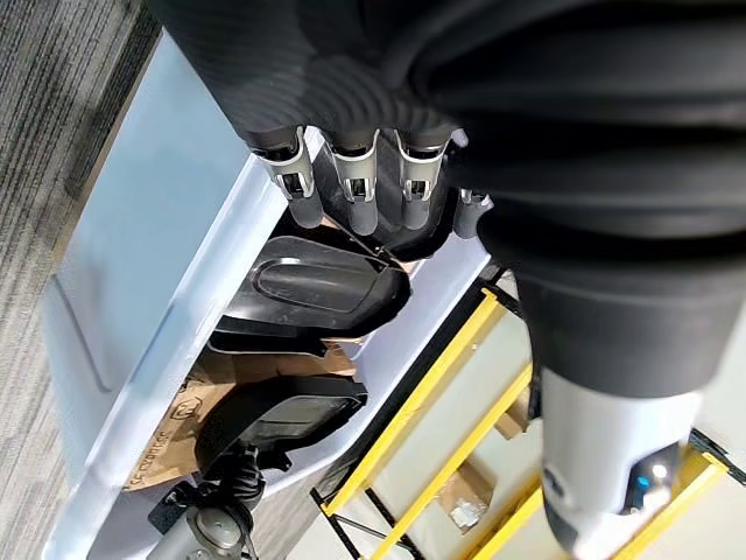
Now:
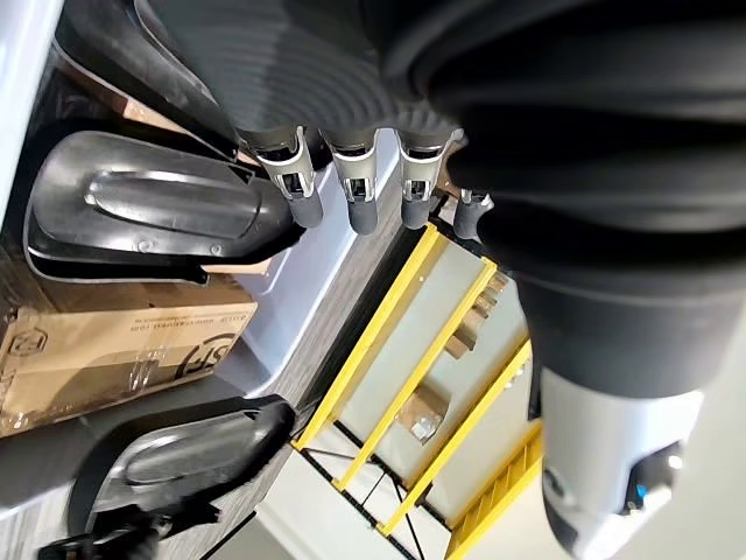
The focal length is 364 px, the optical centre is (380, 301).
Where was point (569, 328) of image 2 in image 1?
on the gripper
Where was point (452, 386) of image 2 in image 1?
[500, 470]
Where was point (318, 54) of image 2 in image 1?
on the gripper
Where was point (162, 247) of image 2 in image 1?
[294, 320]
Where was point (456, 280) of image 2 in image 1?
[512, 353]
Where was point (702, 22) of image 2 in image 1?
on the gripper
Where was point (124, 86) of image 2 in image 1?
hidden
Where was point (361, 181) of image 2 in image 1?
on the gripper
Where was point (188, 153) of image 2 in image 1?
[337, 246]
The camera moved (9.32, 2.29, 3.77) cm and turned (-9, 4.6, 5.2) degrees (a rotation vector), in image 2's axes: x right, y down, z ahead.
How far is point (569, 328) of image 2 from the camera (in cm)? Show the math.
Same point in image 1: it moves with the camera, so can't triangulate
Depth ≈ 6.2 cm
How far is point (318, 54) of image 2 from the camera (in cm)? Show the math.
Same point in image 1: it moves with the camera, so can't triangulate
Depth ≈ 7.1 cm
